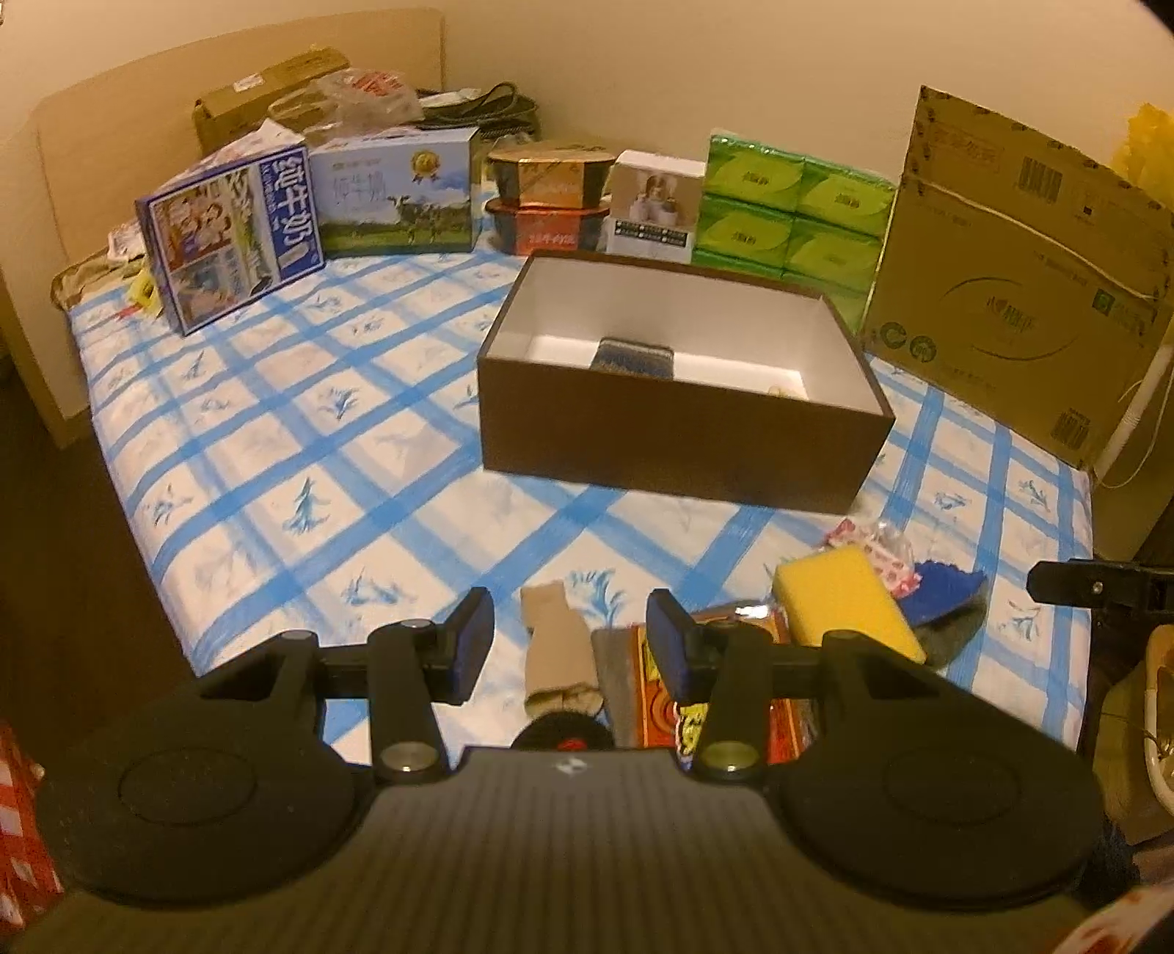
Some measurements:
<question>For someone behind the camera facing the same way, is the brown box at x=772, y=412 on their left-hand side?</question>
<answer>no</answer>
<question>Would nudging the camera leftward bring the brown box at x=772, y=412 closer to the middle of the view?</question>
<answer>no</answer>
